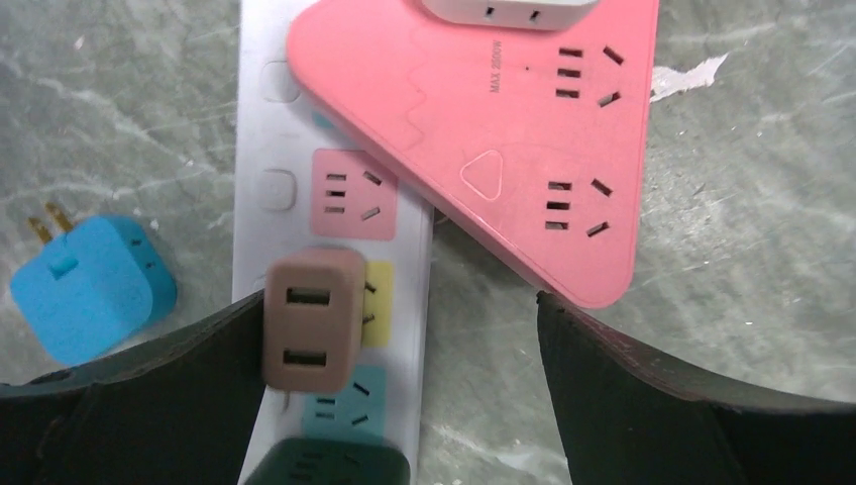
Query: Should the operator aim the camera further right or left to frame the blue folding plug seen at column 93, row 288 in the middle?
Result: Left
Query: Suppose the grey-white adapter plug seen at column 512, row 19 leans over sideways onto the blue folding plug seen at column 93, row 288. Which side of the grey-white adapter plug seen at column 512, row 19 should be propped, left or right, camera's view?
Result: Left
